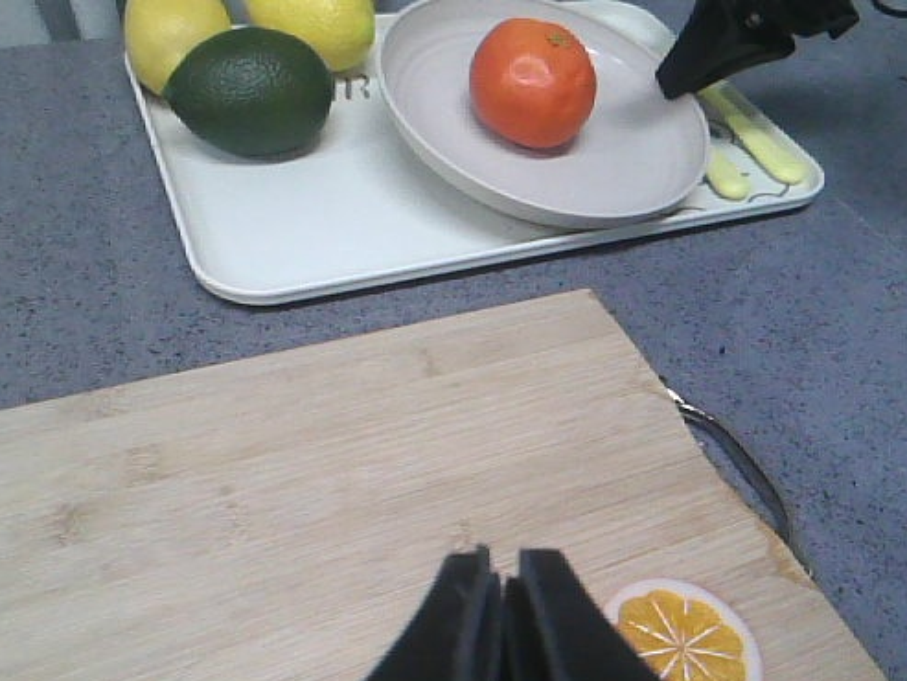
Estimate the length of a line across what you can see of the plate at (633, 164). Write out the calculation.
Actual size ≈ 20.1 cm
Edge pixels: (382, 44), (700, 180)
Size in the image = √((700 - 382)² + (180 - 44)²) = 346 px
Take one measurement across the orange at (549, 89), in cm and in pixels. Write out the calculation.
Actual size ≈ 7.5 cm
Edge pixels: (475, 53), (592, 111)
Size in the image = √((592 - 475)² + (111 - 53)²) = 131 px
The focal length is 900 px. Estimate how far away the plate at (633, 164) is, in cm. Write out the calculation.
Distance from the camera = focal length · actual size / size in the image = 900 · 20.1 / 346 = 52.3 cm
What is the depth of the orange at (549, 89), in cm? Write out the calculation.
Distance from the camera = focal length · actual size / size in the image = 900 · 7.5 / 131 = 51.5 cm
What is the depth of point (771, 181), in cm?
56.2
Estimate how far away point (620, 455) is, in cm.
37.7
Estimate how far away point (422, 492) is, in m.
0.352
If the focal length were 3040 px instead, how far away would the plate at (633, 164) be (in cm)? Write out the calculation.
Distance from the camera = focal length · actual size / size in the image = 3040 · 20.1 / 346 = 176.6 cm
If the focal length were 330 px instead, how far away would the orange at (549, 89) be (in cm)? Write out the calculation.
Distance from the camera = focal length · actual size / size in the image = 330 · 7.5 / 131 = 18.9 cm
